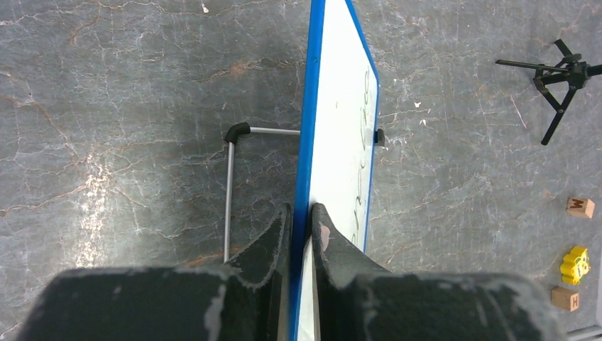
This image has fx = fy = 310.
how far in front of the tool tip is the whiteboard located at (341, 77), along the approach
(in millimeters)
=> 69mm ahead.
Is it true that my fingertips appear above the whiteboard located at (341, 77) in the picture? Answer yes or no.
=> No.
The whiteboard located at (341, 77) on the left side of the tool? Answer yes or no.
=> no
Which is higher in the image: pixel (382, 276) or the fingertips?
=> In the image, the fingertips appear higher than pixel (382, 276).
